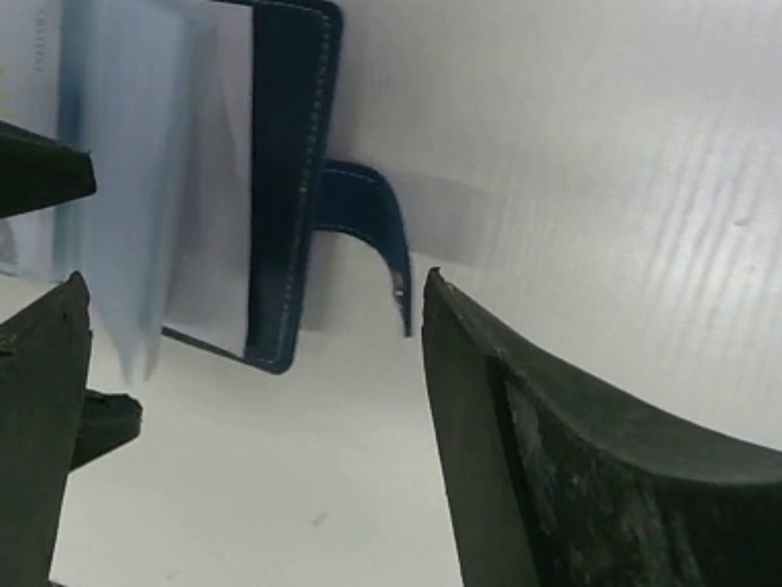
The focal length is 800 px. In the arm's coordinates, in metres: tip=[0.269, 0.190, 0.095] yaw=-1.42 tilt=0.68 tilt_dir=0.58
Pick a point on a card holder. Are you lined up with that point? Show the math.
Card holder: pixel (302, 194)
Where the gripper would land, going straight down: (351, 200)
Offset right in the image ≈ -0.012 m
Offset up in the image ≈ 0.004 m
Image right, in the arm's axes = (cos(yaw), sin(yaw)) = (cos(-1.42), sin(-1.42)) = (0.150, -0.989)
Image up, in the arm's axes = (-sin(yaw), cos(yaw)) = (0.989, 0.150)
Move = offset right · image right + offset up · image up = -0.012 · (0.150, -0.989) + 0.004 · (0.989, 0.150) = (0.002, 0.012) m
Goal = tip + move = (0.269, 0.190) + (0.002, 0.012) = (0.271, 0.202) m
Distance to move = √(0.002² + 0.012²) = 0.012 m
Lined up (within 0.02 m)? 0.012 < 0.02, so yes
